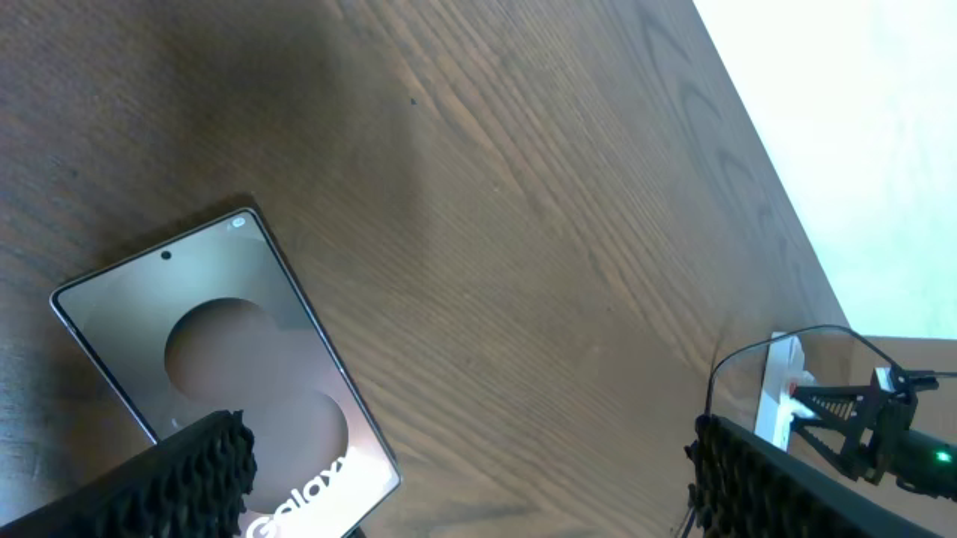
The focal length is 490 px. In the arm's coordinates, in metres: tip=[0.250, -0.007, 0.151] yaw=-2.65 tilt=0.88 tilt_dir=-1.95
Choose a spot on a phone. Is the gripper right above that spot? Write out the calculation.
Phone: pixel (190, 320)
Where the gripper would land: (233, 362)
Gap right in the image: about -0.018 m
Gap up in the image: about 0.019 m
Image right, in the arm's axes = (cos(yaw), sin(yaw)) = (cos(-2.65), sin(-2.65)) = (-0.882, -0.472)
Image up, in the arm's axes = (-sin(yaw), cos(yaw)) = (0.472, -0.882)
Move = gap right * image right + gap up * image up = -0.018 * (-0.882, -0.472) + 0.019 * (0.472, -0.882) = (0.025, -0.008) m
New position = tip + move = (0.250, -0.007) + (0.025, -0.008) = (0.275, -0.015) m
Length of the move = sqrt(0.025^2 + (-0.008)^2) = 0.026 m
Lined up (within 0.02 m)? 0.026 >= 0.02, so no
